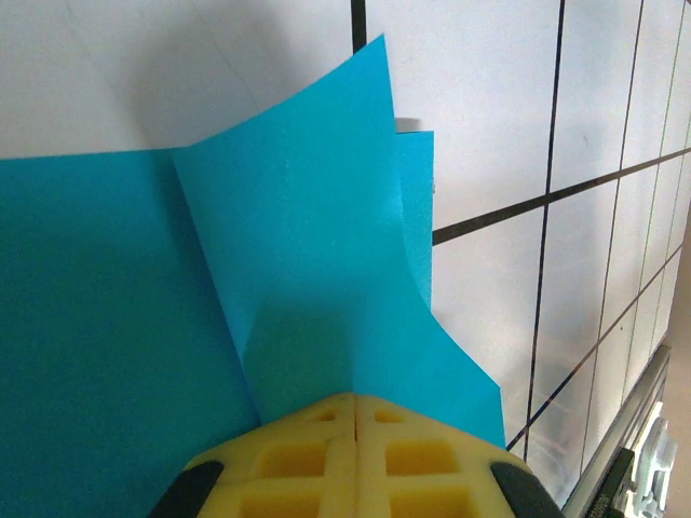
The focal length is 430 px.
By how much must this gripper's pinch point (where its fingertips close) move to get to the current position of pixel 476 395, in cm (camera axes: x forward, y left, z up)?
(2.2, -3.5, -0.2)

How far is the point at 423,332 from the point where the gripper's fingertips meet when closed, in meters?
0.026

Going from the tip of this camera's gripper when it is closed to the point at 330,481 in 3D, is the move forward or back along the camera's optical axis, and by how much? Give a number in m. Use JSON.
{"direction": "back", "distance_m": 0.034}

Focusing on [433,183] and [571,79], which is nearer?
[433,183]

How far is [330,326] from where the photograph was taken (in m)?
0.083

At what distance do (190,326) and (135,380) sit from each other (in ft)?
0.035

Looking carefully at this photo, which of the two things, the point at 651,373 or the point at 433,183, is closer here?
the point at 433,183

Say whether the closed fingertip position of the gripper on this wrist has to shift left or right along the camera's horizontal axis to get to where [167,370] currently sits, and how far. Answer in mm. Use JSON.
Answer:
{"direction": "left", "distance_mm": 28}

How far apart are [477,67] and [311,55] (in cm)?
5.8

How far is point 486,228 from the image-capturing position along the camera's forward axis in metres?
0.130

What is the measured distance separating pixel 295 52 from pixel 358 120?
0.017m

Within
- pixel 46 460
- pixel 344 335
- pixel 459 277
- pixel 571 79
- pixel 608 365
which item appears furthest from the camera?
pixel 608 365

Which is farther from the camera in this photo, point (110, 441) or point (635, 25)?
point (635, 25)

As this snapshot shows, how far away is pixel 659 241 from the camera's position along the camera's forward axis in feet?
1.141

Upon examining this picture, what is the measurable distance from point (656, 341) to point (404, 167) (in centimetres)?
46.8

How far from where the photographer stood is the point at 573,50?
155 mm

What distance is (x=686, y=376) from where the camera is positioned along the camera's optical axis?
527mm

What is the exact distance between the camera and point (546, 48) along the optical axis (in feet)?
0.456

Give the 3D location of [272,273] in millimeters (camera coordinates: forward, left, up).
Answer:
(73, 12, -2)

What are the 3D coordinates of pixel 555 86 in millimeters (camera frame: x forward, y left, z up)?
(149, -75, 62)

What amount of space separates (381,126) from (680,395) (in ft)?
2.125

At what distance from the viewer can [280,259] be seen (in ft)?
0.241

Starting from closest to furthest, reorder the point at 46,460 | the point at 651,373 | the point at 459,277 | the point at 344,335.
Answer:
the point at 46,460 → the point at 344,335 → the point at 459,277 → the point at 651,373

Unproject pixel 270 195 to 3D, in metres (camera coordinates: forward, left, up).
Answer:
(0.070, 0.012, 0.011)

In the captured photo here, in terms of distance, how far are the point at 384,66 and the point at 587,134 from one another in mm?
138

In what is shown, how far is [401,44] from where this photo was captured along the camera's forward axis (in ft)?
0.294

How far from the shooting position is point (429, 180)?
10.2cm
